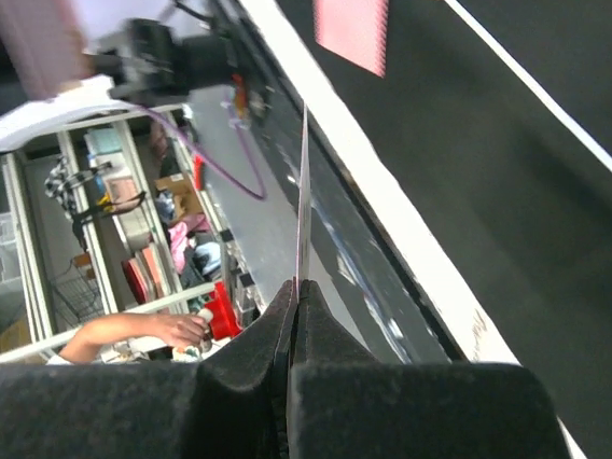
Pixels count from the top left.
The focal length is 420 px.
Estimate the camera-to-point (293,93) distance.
17.3 in, roughly.

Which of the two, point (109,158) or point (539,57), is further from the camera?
My answer is point (109,158).

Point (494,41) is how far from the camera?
Depth: 7.7 in.

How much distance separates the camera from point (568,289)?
7.8 in, roughly.

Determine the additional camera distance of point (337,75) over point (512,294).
Around 4.0 in deeper.

